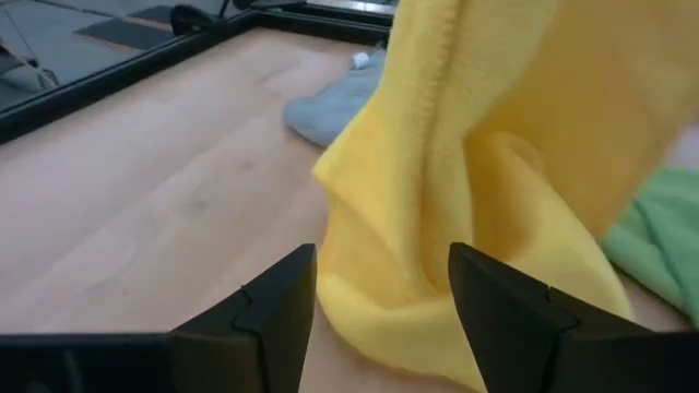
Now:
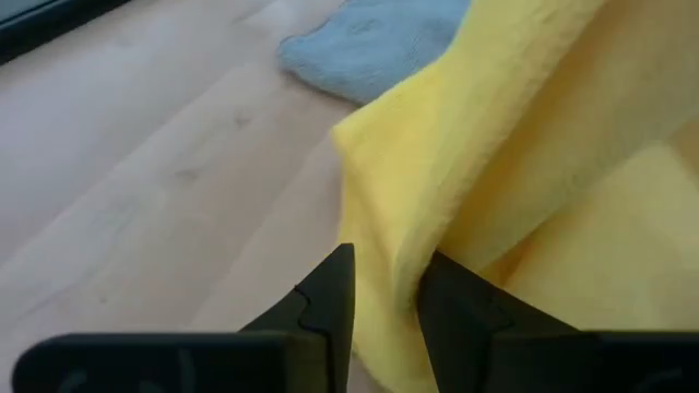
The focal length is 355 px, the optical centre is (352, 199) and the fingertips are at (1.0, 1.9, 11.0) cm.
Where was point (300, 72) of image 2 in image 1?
[297, 128]
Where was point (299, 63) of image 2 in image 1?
[295, 121]
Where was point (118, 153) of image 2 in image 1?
[146, 187]
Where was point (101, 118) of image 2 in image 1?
[135, 160]
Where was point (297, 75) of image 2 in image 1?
[296, 131]
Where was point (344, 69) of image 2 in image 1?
[335, 126]
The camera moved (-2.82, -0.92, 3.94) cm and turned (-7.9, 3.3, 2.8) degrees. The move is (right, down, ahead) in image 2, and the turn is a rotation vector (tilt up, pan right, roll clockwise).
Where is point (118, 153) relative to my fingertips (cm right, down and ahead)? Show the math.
Same point in image 1: (146, 187)
Lens distortion: small
Corrected for the turn = (146, 187) rotated by (7.9, -3.3, -2.8) degrees = (113, 147)
Disparity in y = 147 - 153 = -6 px, too small to triangulate
Estimated depth ~ 20.2 cm
Right of the camera ~ -13.5 cm
Down from the camera ~ -2.7 cm
From the fingertips = (right, down, depth) - fingertips = (-13.5, -2.7, 20.2) - (1.0, 1.9, 11.0) = (-14.5, -4.6, 9.2) cm
If I closed now, would that point be between the fingertips? no
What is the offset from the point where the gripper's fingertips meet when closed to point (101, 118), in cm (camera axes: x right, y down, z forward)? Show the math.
Same point in image 1: (135, 160)
Lens distortion: small
Corrected for the turn = (135, 160) rotated by (7.9, -3.3, -2.8) degrees = (97, 119)
Disparity in x = 97 - 101 = -4 px, too small to triangulate
Estimated depth ~ 22.2 cm
Right of the camera ~ -16.0 cm
Down from the camera ~ -5.2 cm
From the fingertips = (right, down, depth) - fingertips = (-16.0, -5.2, 22.2) - (1.0, 1.9, 11.0) = (-17.0, -7.1, 11.2) cm
If I closed now, would that point be between the fingertips? no
